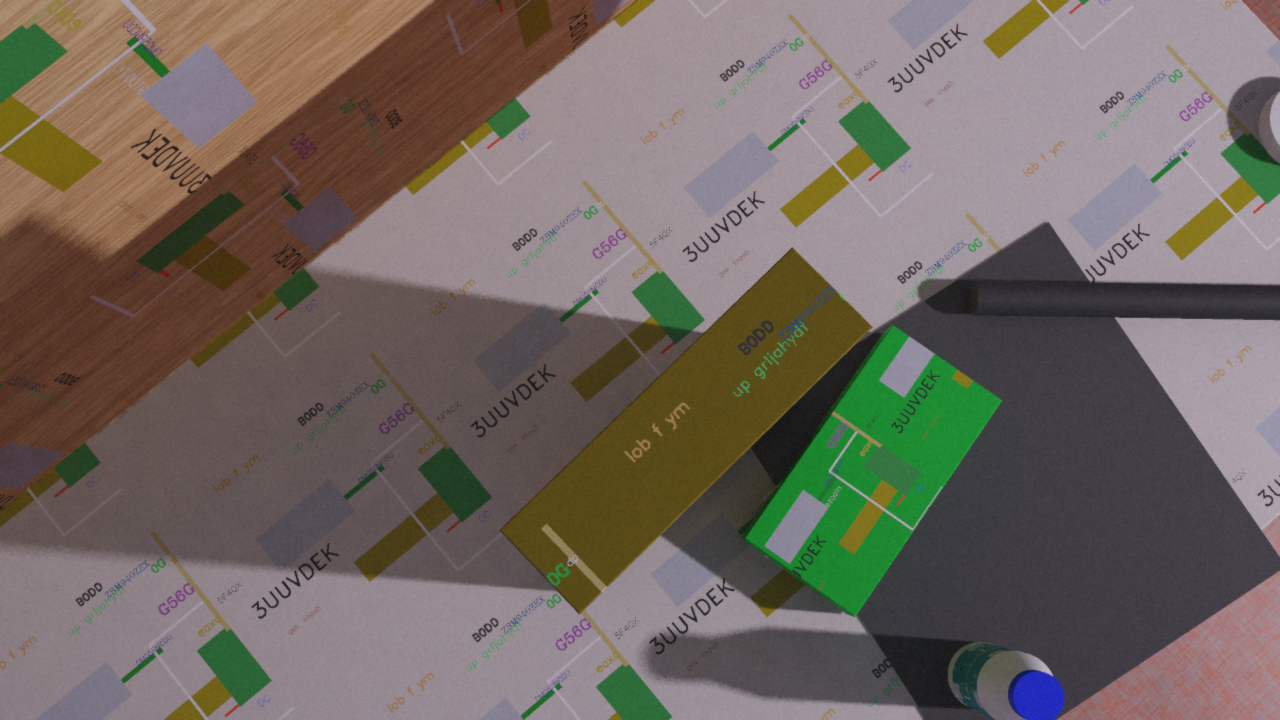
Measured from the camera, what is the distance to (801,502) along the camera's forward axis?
0.949 metres

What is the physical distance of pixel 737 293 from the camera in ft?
3.318

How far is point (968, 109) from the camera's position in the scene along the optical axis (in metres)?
1.029

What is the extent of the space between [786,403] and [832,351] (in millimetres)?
35

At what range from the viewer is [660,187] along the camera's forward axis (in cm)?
102.2

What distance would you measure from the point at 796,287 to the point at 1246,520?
47.7 cm

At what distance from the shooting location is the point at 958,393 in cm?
95.9

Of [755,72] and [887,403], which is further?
[755,72]

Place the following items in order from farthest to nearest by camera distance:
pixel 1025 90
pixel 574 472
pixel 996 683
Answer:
1. pixel 1025 90
2. pixel 996 683
3. pixel 574 472

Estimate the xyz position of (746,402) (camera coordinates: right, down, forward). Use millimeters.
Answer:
(52, 21, 688)

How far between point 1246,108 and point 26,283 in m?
0.919

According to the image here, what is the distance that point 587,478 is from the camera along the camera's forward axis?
0.684m

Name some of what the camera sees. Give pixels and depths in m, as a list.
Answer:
- box (871, 470): 0.952 m

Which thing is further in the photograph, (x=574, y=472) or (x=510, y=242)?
(x=510, y=242)

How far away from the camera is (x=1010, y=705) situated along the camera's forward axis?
84.2cm

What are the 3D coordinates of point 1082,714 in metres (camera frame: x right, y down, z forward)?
(0.519, 0.416, 1.647)

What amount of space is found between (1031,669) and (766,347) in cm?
30.6

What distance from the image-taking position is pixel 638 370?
1.004 m
